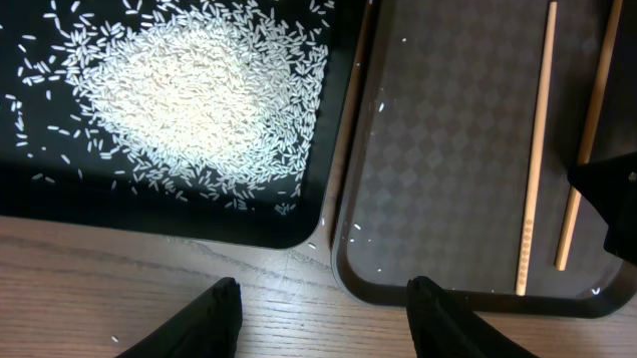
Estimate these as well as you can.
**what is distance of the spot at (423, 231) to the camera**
263 mm

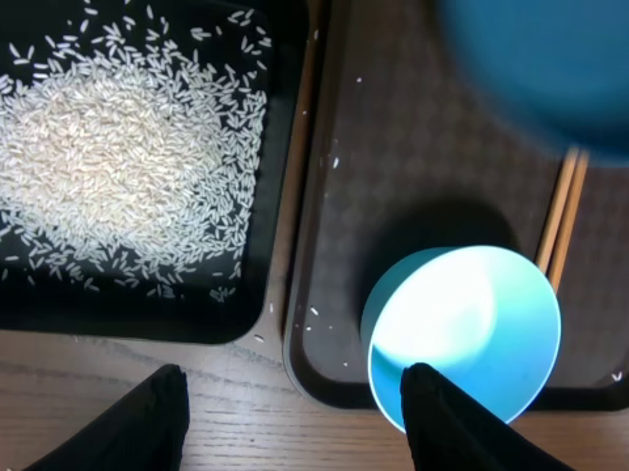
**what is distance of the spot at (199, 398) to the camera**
261 mm

